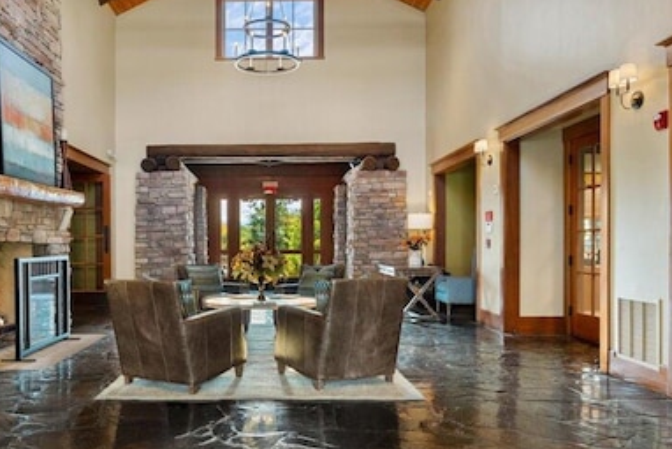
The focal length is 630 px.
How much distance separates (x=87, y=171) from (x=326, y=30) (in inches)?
182

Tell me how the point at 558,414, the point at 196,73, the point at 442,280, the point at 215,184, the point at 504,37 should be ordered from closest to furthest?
the point at 558,414 < the point at 504,37 < the point at 442,280 < the point at 196,73 < the point at 215,184

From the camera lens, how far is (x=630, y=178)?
496cm

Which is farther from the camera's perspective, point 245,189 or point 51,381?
point 245,189

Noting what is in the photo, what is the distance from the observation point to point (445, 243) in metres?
10.3

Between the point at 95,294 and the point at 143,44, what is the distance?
4.35 meters

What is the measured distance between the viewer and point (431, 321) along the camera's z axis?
27.5 feet

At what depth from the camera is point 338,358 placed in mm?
4438

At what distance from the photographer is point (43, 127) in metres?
6.20

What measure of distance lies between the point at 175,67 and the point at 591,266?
7.07 m

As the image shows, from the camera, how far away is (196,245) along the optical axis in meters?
11.7

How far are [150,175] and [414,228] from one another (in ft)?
14.5

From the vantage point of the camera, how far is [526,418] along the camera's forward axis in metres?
4.01

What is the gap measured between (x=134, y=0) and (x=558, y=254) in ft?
24.9

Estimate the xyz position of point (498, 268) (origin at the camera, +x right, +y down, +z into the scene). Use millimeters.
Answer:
(1844, 494, 7615)

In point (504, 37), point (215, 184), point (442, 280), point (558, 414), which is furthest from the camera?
point (215, 184)

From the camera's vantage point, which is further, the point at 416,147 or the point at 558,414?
the point at 416,147

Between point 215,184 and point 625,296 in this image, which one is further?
point 215,184

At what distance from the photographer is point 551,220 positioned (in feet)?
24.1

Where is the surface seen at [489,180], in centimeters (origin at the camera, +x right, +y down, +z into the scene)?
(183, -54, 791)

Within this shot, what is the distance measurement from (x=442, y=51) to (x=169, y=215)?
5.08m

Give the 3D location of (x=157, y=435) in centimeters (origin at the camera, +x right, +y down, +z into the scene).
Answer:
(-98, 115, 342)

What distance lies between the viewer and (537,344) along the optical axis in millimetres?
6690
